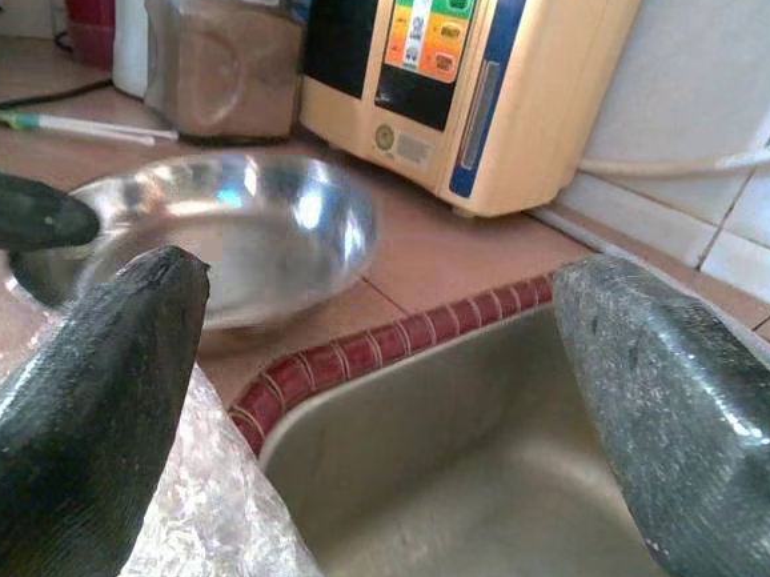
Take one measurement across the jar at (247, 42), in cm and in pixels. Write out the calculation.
Real span ≈ 12.7 cm
Edges: (150, 41), (300, 44)
Span in pixels = sqrt((300 - 150)^2 + (44 - 41)^2) = 150 px
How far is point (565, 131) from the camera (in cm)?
37.2
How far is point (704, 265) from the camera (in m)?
0.396
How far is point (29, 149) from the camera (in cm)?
38.5
